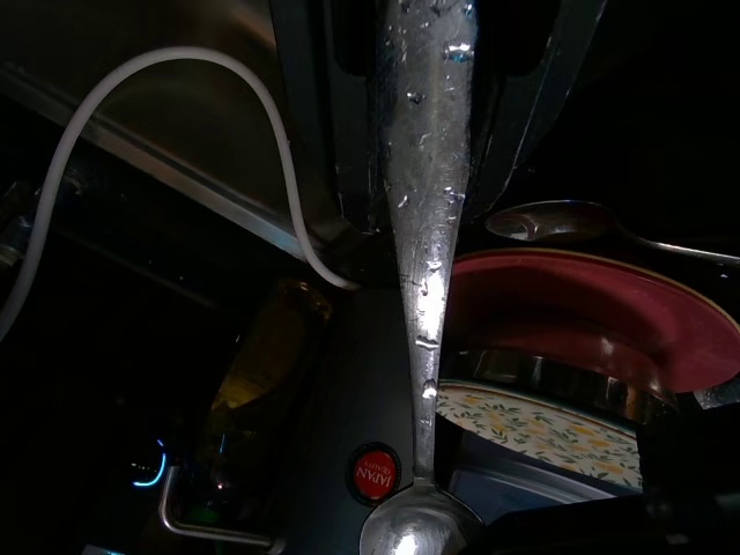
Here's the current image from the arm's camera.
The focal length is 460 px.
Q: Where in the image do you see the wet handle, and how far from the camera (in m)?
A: (x=421, y=231), 0.081 meters
